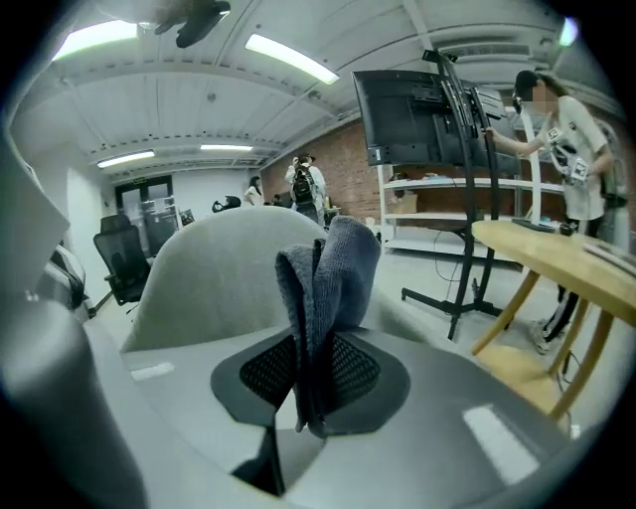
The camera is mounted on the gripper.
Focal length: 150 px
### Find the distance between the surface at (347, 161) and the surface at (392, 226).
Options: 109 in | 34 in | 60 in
60 in

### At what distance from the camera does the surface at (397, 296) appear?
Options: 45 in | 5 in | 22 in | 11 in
45 in

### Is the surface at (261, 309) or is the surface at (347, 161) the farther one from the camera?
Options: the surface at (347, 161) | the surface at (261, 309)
the surface at (347, 161)

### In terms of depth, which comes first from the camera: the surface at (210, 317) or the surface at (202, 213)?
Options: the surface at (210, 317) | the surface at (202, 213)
the surface at (210, 317)

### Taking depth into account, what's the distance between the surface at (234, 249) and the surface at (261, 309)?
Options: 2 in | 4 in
4 in

